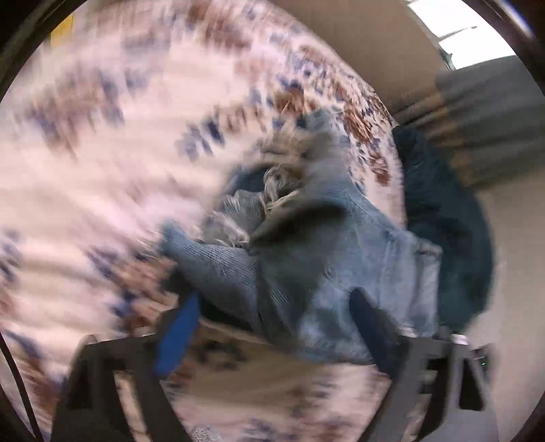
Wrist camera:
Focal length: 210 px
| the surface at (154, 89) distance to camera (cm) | 24 |
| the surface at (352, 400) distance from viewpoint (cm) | 35 |
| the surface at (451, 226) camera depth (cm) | 54 |
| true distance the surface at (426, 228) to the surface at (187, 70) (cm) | 83 |
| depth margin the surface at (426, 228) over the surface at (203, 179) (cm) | 33 |
